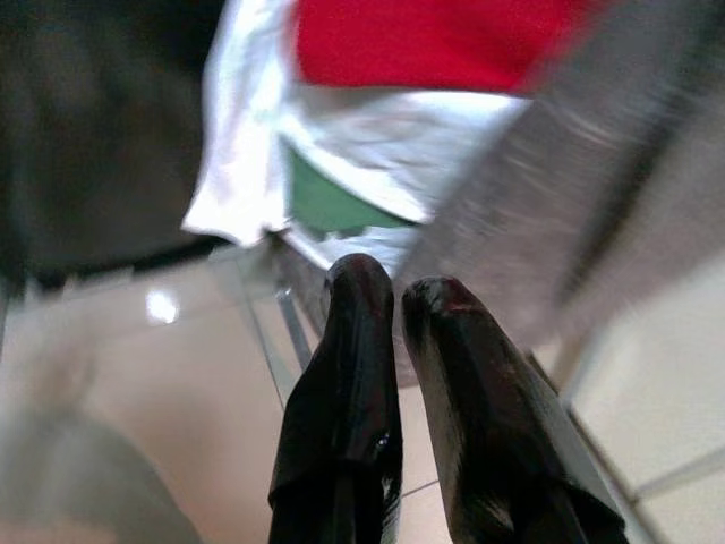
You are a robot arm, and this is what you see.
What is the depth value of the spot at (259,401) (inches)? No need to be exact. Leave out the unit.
33
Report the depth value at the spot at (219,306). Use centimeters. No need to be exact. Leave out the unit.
93
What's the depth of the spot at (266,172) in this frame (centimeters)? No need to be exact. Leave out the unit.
44
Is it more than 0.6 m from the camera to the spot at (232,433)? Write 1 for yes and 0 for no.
1
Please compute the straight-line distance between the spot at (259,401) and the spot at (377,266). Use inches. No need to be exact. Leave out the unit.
31
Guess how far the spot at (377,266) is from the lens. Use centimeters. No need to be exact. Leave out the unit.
10
